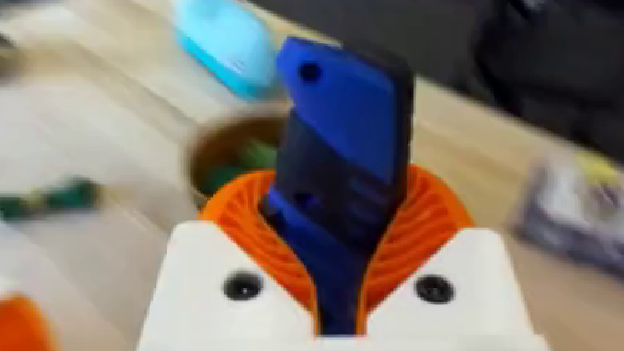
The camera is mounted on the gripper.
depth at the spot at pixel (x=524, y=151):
24.7 inches
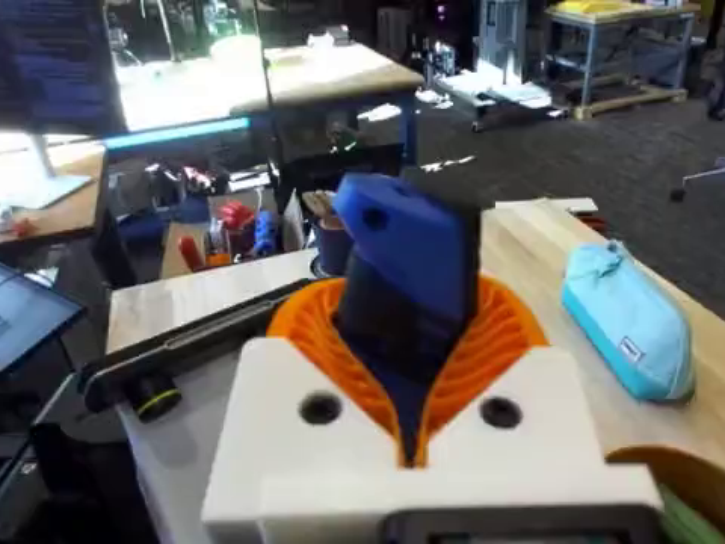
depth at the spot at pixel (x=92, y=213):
49.3 inches
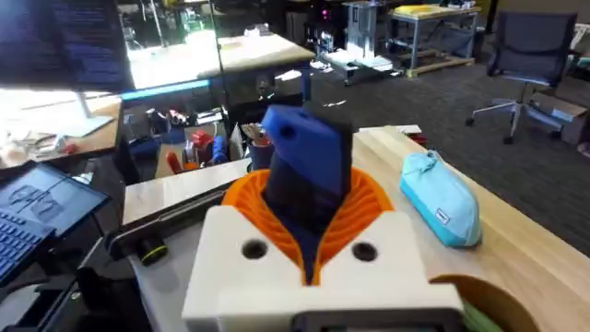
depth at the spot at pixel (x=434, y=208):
25.6 inches
